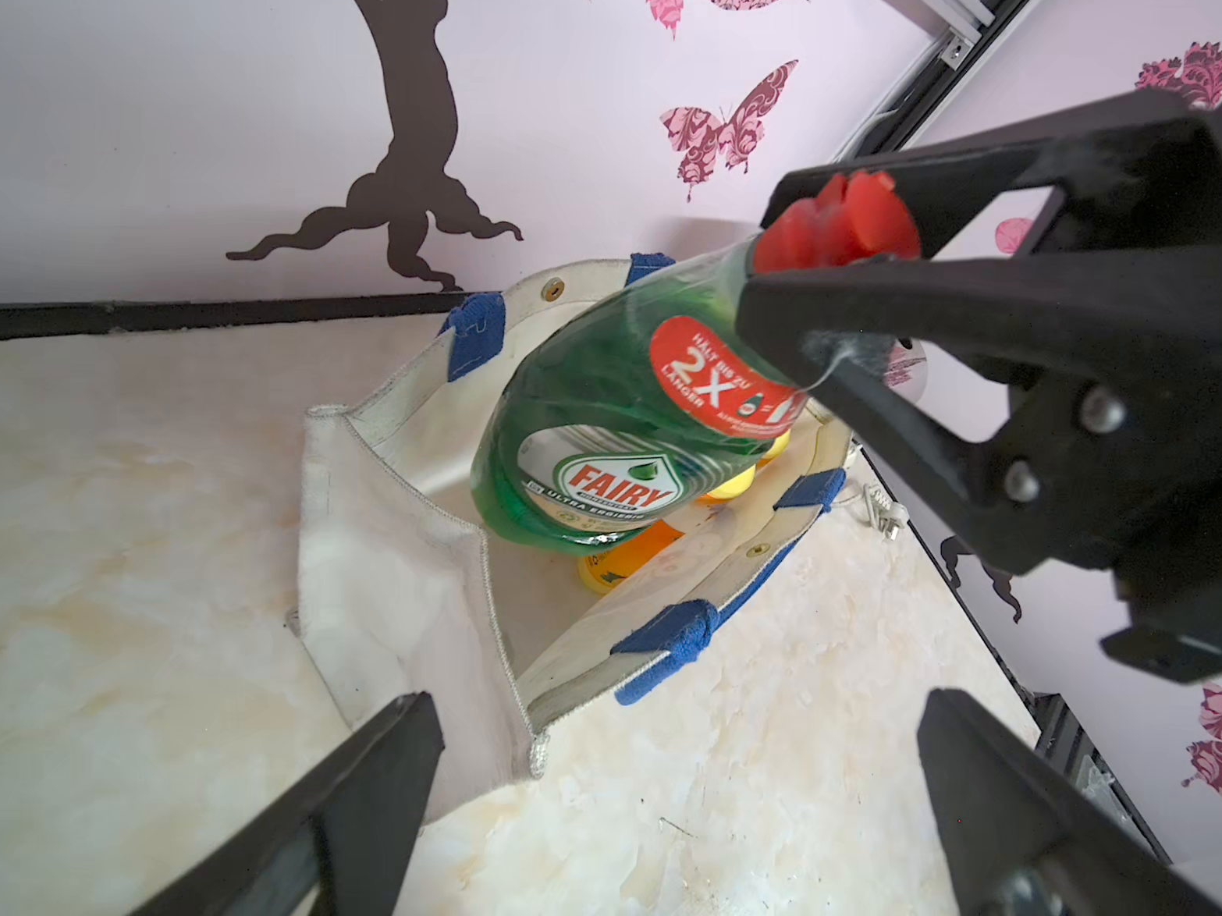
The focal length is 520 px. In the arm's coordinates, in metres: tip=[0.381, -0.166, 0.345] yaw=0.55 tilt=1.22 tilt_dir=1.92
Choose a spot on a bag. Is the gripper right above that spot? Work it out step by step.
Bag: pixel (448, 612)
Where the gripper would land: (410, 847)
Offset right in the picture ≈ -0.032 m (measured parallel to the ground, though from here the point appears right of the landing spot)
Offset up in the picture ≈ 0.059 m
Picture right, in the arm's axes = (cos(yaw), sin(yaw)) = (cos(0.55), sin(0.55)) = (0.853, 0.523)
Picture up, in the arm's axes = (-sin(yaw), cos(yaw)) = (-0.523, 0.853)
Move = offset right × picture right + offset up × picture up = -0.032 × (0.853, 0.523) + 0.059 × (-0.523, 0.853) = (-0.058, 0.034) m
Goal = tip + move = (0.381, -0.166) + (-0.058, 0.034) = (0.323, -0.132) m
Distance to move = √((-0.058)² + 0.034²) = 0.067 m
Lined up (within 0.02 m)? 0.067 ≥ 0.02, so no
